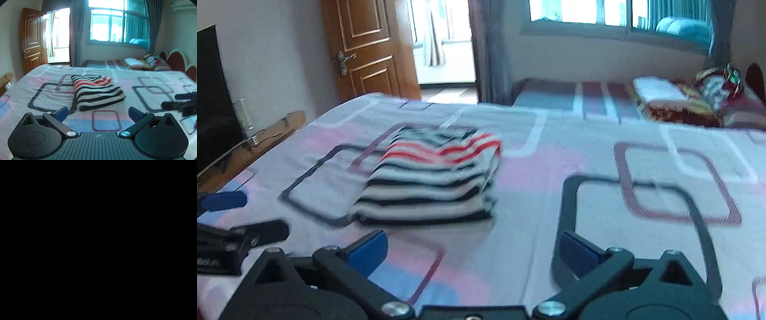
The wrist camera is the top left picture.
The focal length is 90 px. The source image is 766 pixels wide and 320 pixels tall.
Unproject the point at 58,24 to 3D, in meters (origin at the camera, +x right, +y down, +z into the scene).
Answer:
(-1.620, -2.459, 2.812)

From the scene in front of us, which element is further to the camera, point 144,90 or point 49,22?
point 49,22

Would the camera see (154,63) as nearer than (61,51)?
Yes

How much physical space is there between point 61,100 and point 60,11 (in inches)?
150.61

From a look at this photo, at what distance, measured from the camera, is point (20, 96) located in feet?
1.246

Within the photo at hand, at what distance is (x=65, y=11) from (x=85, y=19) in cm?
174.1

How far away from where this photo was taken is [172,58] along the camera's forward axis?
5.280 feet

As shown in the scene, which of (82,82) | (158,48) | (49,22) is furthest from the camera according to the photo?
(49,22)

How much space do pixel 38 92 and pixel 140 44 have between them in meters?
2.549

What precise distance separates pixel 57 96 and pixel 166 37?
2.778 metres

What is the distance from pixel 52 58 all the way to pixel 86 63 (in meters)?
2.134

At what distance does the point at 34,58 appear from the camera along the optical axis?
1634 mm

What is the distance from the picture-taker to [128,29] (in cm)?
208.9

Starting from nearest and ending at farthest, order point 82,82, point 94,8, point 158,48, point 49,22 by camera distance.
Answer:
point 82,82 → point 94,8 → point 158,48 → point 49,22

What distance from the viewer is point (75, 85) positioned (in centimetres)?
51.4

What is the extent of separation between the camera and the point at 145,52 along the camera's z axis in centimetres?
218.0

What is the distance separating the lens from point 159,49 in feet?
6.666

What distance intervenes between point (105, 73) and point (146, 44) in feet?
7.360

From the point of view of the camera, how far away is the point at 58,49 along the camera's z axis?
3317mm

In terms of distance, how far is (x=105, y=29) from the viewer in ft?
6.567

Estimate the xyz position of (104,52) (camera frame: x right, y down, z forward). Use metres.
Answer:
(0.127, -0.801, 2.141)

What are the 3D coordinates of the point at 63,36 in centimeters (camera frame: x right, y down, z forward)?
(-143.2, -198.5, 309.7)

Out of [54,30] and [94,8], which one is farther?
[54,30]
